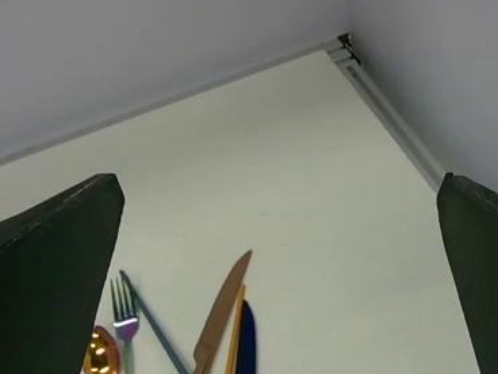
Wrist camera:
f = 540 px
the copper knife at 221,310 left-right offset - Left 52 mm.
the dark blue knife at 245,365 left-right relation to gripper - Left.
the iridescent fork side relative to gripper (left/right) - Left.
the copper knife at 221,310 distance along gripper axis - 107 mm.
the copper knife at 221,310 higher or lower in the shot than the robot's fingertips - Lower.
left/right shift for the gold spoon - Left 158 mm.
